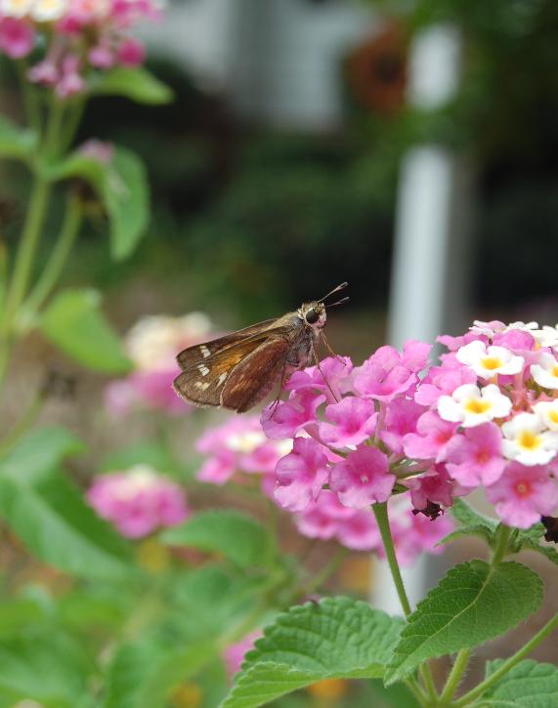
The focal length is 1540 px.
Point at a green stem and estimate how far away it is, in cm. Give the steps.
Pixel: (400, 584)
Opposite edges: (376, 504), (433, 701)
Span in pixels = √((433 − 376)² + (701 − 504)²) = 205 px
Actual span ≈ 2.2 cm
Distance = focal length × actual span / span in pixels = 1540 × 2.2 / 205 = 16.5 cm
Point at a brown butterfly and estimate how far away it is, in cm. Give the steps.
Pixel: (251, 358)
Opposite edges: (181, 395), (347, 298)
Span in pixels = √((347 − 181)² + (395 − 298)²) = 192 px
Actual span ≈ 2.4 cm
Distance = focal length × actual span / span in pixels = 1540 × 2.4 / 192 = 19.2 cm
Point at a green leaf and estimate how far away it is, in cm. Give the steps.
Pixel: (465, 611)
Opposite edges: (385, 678), (534, 572)
Span in pixels = √((534 − 385)² + (678 − 572)²) = 183 px
Actual span ≈ 1.9 cm
Distance = focal length × actual span / span in pixels = 1540 × 1.9 / 183 = 16.0 cm
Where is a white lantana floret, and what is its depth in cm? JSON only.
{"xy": [474, 405], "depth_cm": 15.8}
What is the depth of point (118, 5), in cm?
27.0
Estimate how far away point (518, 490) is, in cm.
15.3
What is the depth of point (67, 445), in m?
0.27
